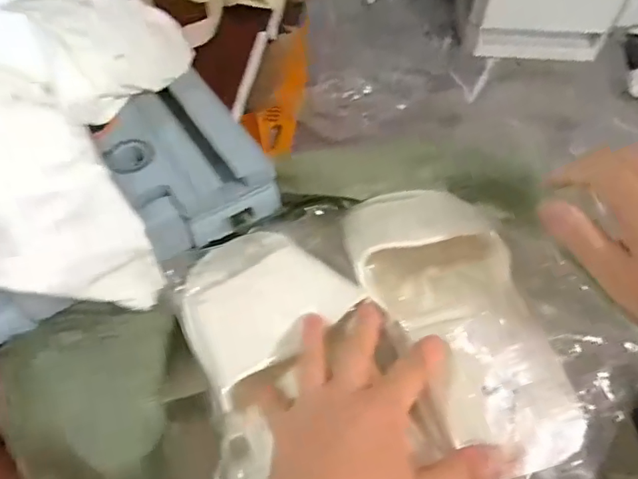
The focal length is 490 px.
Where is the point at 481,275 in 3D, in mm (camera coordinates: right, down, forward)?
(118, 26, 354)

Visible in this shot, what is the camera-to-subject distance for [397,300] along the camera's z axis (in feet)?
1.19

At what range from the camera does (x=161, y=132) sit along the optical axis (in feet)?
1.40

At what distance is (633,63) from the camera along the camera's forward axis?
6.387 ft

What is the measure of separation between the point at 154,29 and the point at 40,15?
0.10 metres

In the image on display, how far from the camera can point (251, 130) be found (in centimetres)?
109.9

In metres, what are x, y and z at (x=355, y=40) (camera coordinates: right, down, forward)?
(0.157, -0.843, 2.114)

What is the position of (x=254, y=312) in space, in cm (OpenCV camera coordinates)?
(-4.7, 5.3, 36.0)

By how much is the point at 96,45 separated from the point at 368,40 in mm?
1837

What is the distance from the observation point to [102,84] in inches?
16.84

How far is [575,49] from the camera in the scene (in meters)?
2.06

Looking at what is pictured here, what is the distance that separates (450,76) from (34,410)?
1.72 meters

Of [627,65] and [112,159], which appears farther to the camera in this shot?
[627,65]

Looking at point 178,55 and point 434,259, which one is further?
point 178,55

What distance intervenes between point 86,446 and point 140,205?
0.17 meters

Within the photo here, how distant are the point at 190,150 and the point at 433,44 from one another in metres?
1.84

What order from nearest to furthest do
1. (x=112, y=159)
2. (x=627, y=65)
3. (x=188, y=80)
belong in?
(x=112, y=159)
(x=188, y=80)
(x=627, y=65)

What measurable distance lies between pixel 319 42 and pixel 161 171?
75.77 inches

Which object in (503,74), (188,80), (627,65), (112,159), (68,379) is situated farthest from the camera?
(627,65)

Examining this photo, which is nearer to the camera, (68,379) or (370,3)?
(68,379)

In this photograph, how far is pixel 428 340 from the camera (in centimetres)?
30.9

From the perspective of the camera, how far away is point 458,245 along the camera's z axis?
0.37 metres

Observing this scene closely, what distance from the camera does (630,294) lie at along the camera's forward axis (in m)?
0.27
